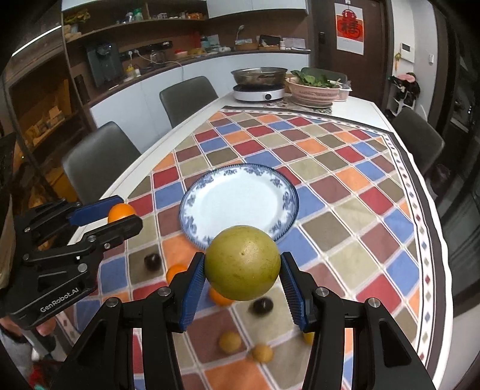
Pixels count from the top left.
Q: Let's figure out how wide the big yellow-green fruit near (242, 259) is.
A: 4.2 cm.
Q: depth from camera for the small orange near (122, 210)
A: 13.3 cm.
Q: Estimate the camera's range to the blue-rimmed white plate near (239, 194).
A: 35.6 cm.
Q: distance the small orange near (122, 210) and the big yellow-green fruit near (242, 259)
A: 11.3 cm.
